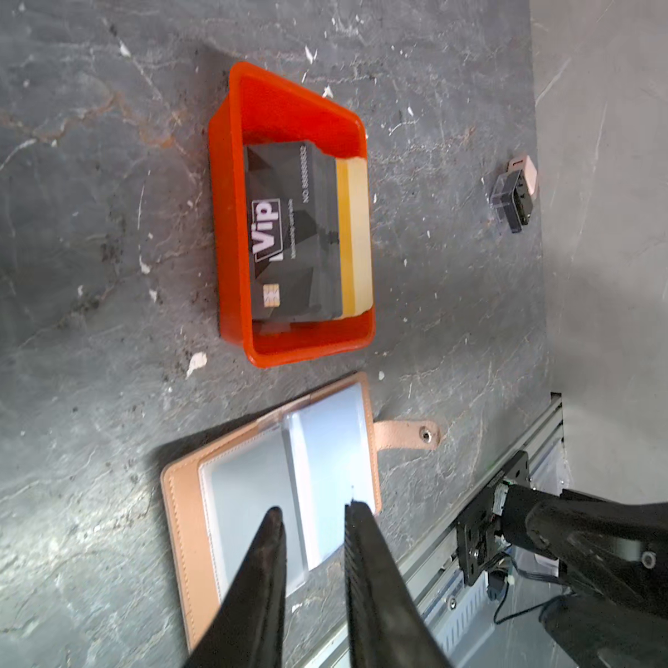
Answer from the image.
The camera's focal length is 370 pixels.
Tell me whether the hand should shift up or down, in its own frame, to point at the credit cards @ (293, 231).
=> Move up.
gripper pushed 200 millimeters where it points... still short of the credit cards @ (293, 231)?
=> no
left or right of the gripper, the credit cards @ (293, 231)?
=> Left!
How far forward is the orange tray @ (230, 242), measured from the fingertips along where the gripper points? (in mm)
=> That'd be 114 millimeters.
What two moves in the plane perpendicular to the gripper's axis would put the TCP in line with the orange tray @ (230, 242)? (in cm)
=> It's 4.0 centimeters to the left and 3.7 centimeters up.
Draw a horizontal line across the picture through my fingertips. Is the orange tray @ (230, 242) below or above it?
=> In the picture, the orange tray @ (230, 242) is above the fingertips.
